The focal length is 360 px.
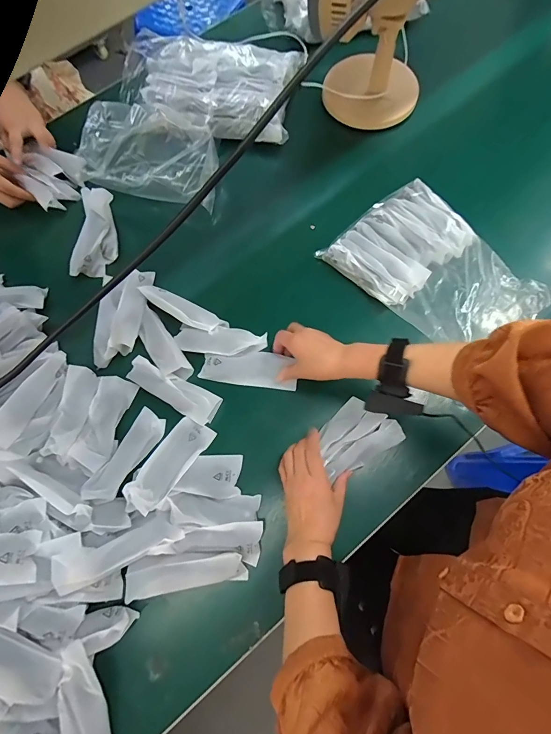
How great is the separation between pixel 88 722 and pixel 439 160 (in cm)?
105.1

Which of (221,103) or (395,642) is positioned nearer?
(395,642)

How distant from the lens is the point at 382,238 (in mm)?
611

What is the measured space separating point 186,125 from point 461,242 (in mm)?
530

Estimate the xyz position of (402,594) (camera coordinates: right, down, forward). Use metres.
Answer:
(0.142, 0.256, 0.405)

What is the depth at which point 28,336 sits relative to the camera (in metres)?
0.570

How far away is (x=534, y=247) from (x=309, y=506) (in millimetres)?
708

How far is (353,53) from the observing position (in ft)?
2.387

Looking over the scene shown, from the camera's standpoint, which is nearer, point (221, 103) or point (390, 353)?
point (390, 353)

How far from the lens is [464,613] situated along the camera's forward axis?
0.236 m

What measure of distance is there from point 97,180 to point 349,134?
0.506 m

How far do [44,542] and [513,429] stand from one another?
549mm

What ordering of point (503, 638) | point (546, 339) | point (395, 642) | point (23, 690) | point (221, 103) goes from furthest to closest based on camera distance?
1. point (221, 103)
2. point (23, 690)
3. point (395, 642)
4. point (546, 339)
5. point (503, 638)

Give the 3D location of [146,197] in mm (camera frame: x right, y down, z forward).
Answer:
(-252, -330, 702)

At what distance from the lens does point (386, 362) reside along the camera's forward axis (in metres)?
0.434

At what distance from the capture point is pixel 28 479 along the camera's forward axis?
1.485 feet

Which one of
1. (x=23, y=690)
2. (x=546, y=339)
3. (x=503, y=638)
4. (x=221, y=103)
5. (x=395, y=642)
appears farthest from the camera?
(x=221, y=103)

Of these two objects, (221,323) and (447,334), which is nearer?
(447,334)

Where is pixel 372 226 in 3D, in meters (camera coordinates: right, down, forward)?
(0.167, -0.241, 0.619)

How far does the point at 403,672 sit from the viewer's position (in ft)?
1.111

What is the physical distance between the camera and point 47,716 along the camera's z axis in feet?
1.427

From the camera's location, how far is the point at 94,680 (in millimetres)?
431

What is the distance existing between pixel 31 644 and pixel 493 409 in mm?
589
